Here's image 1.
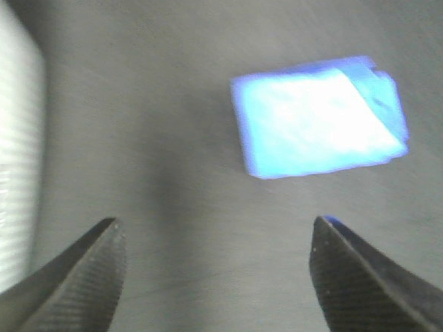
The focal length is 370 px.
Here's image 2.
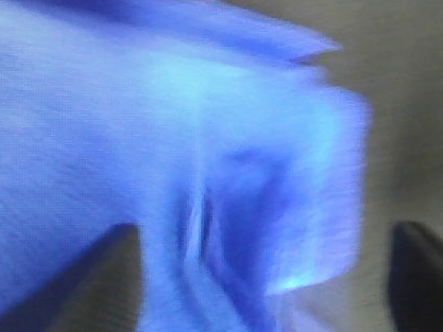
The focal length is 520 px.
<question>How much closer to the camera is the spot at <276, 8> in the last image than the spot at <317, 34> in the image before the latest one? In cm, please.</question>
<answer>24.1 centimetres</answer>
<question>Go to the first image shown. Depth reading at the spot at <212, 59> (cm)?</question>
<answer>43.5 centimetres</answer>
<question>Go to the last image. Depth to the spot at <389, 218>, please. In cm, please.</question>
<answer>26.9 centimetres</answer>
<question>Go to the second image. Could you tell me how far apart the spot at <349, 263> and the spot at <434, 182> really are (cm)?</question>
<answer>7.4 centimetres</answer>
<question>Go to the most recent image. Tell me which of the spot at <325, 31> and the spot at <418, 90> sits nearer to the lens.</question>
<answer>The spot at <325, 31></answer>
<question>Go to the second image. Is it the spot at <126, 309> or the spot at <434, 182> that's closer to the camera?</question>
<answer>The spot at <126, 309></answer>
